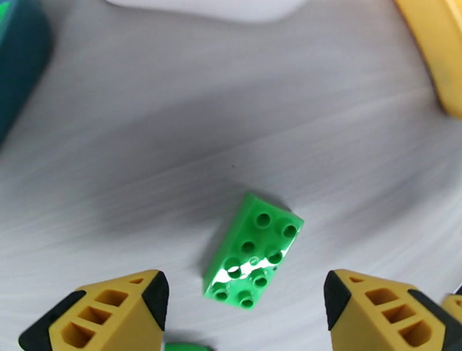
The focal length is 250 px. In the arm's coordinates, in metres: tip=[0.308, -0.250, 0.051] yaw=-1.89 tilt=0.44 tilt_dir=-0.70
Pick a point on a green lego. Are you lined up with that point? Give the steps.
Green lego: pixel (262, 233)
Going straight down, the gripper lands at: (233, 264)
Error right in the image ≈ 0.014 m
Error up in the image ≈ 0.016 m
Image right, in the arm's axes = (cos(yaw), sin(yaw)) = (cos(-1.89), sin(-1.89)) = (-0.314, -0.949)
Image up, in the arm's axes = (-sin(yaw), cos(yaw)) = (0.949, -0.314)
Move = error right · image right + error up · image up = 0.014 · (-0.314, -0.949) + 0.016 · (0.949, -0.314) = (0.011, -0.018) m
Target = tip + move = (0.308, -0.250) + (0.011, -0.018) = (0.319, -0.268) m
Distance to move = √(0.011² + (-0.018)²) = 0.021 m
Lined up (within 0.02 m)? 0.021 ≥ 0.02, so no
